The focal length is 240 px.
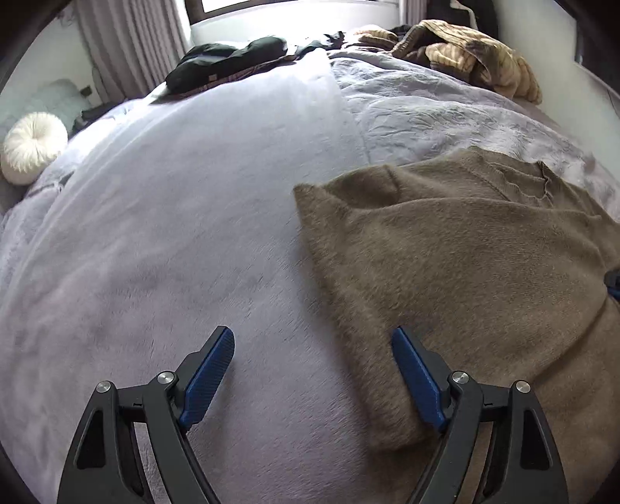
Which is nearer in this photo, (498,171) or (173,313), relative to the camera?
(173,313)

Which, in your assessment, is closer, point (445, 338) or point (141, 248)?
point (445, 338)

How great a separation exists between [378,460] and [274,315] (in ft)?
0.30

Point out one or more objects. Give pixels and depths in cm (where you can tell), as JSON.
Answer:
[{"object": "white round cushion", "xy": [33, 147]}, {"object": "dark clothes", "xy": [228, 61]}, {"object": "brown sweater", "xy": [465, 271], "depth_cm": 11.7}, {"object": "bed", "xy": [194, 232], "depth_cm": 15.5}, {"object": "window", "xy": [223, 4]}]

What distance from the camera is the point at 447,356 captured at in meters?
0.10

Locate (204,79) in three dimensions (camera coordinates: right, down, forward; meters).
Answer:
(-0.241, -0.415, 0.380)

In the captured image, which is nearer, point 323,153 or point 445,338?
point 445,338

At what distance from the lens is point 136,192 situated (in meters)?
0.18

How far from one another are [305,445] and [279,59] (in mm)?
688

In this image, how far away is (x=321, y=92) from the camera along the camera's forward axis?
293mm

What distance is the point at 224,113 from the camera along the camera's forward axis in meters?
0.26

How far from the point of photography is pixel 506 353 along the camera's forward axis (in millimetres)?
90

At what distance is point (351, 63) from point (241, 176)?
453mm

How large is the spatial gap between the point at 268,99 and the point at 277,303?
1.004ft

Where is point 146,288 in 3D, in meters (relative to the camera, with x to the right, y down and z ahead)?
(-0.110, 0.016, 0.131)

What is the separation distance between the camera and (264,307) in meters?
0.13

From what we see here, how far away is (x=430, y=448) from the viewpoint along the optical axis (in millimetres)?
74

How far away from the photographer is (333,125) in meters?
0.23
